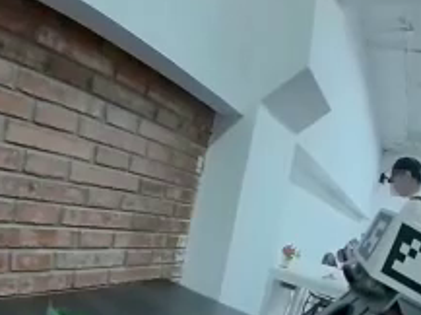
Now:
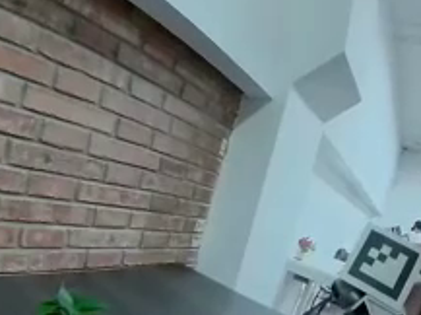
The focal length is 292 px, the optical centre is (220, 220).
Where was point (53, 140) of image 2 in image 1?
[36, 170]
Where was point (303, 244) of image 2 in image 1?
[287, 251]
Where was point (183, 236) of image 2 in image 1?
[166, 252]
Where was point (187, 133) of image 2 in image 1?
[163, 154]
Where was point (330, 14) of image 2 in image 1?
[294, 31]
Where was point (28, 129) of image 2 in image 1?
[11, 161]
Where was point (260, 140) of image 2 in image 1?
[234, 156]
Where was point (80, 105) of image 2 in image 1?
[59, 136]
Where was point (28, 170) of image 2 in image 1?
[13, 199]
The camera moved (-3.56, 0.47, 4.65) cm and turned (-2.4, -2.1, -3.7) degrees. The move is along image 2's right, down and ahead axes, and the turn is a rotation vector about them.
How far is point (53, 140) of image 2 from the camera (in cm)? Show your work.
Match in image 1: (36, 170)
Lens distortion: too large to triangulate
Depth by eye ≈ 58.3 cm
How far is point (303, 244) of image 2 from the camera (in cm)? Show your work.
Match in image 1: (287, 251)
Lens distortion: small
Corrected for the turn = (287, 251) rotated by (2.4, 2.1, 3.7) degrees = (296, 244)
Parallax in x = 296 - 303 = -7 px, too small to triangulate
Depth by eye ≈ 187.3 cm
